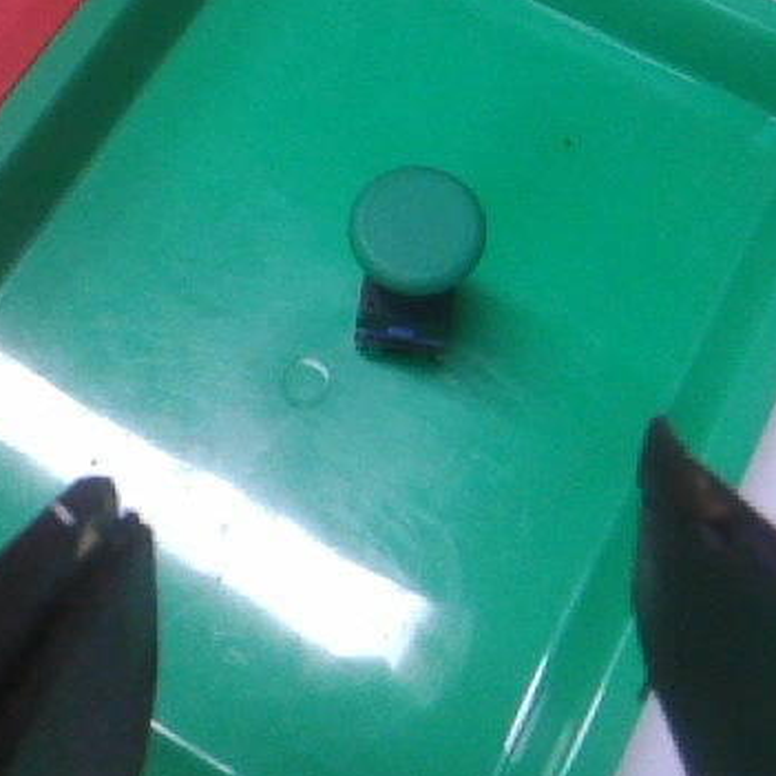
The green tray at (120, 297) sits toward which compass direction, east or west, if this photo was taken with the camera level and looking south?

East.

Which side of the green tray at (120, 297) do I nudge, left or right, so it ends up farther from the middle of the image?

Right.

